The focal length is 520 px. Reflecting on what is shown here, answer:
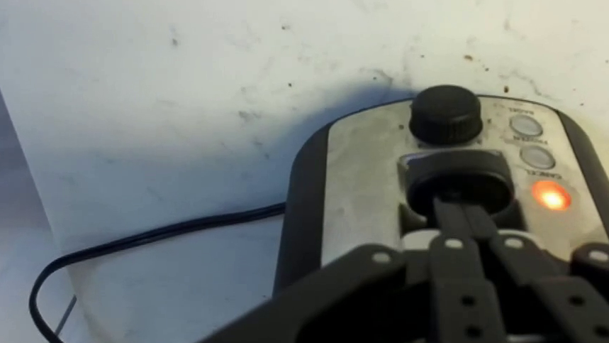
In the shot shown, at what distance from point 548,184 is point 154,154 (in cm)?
20.0

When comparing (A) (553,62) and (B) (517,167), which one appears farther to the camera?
(A) (553,62)

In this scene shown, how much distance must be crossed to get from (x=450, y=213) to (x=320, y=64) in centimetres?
12.1

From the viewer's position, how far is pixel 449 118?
0.613 ft

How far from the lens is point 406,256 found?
0.130m

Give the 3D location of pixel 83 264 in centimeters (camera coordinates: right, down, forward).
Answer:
(-14.1, 6.0, 35.4)

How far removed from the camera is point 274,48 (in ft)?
0.788

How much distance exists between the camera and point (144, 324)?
0.390m

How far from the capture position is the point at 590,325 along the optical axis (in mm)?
85

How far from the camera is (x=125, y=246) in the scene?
0.328 m

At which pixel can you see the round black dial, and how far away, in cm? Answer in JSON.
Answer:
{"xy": [447, 115], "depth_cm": 18.7}

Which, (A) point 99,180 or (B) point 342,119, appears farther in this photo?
(A) point 99,180

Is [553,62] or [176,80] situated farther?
[176,80]

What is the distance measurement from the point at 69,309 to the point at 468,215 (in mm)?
537

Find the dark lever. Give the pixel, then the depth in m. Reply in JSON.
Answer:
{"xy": [459, 167], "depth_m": 0.180}

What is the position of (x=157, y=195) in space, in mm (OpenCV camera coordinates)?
(-82, 14, 306)

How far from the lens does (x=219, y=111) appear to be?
265 mm

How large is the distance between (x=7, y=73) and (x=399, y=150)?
194mm

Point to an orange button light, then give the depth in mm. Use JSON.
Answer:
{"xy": [551, 195], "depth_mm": 170}

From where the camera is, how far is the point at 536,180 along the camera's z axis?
0.574 ft
